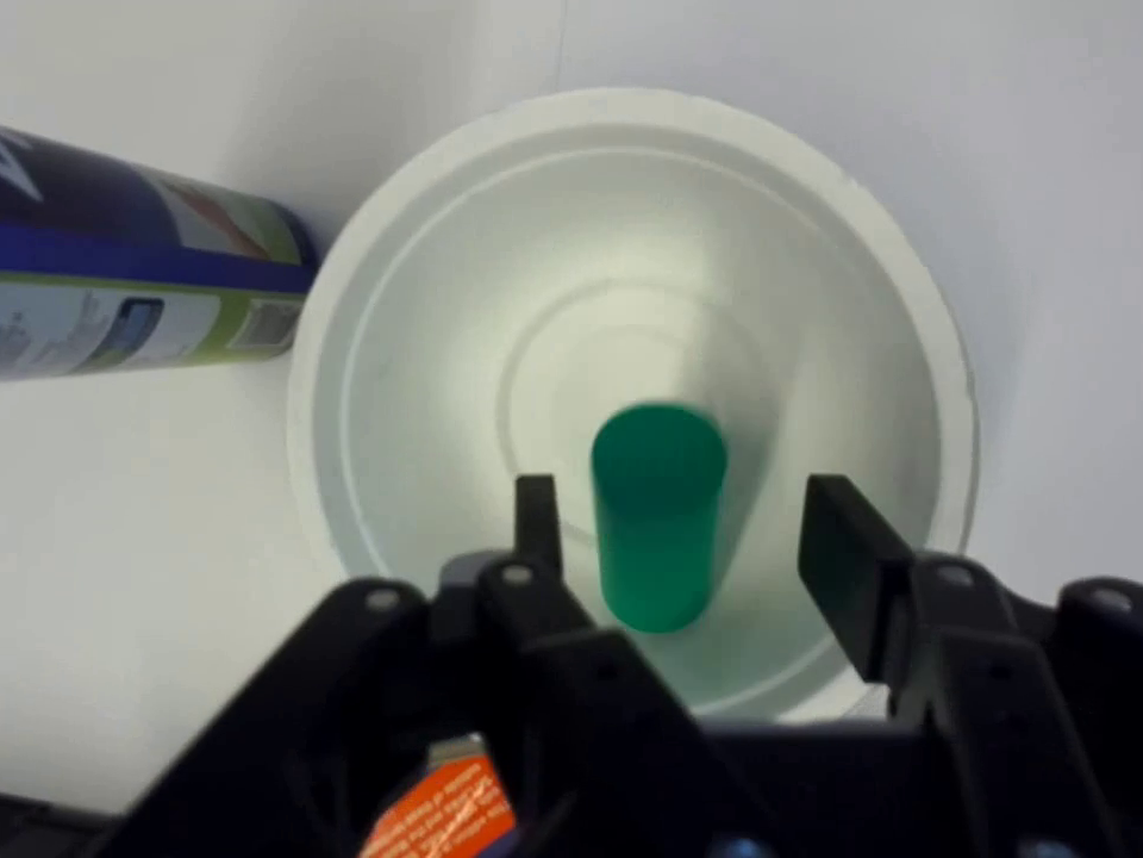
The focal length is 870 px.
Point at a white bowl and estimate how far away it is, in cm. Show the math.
Pixel: (631, 111)
Endpoints: (322, 267), (974, 504)
Size in pixels = sqrt((974 - 322)^2 + (504 - 267)^2) = 694 px
True size: about 15.6 cm
Distance from the camera = focal length * true size / size in pixels = 870 * 15.6 / 694 = 19.6 cm
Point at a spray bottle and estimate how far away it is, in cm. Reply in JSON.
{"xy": [108, 268], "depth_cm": 16.3}
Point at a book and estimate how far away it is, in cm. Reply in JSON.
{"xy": [448, 813], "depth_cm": 23.2}
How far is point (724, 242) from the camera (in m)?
0.220
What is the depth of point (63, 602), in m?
0.306
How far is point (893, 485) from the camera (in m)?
0.205
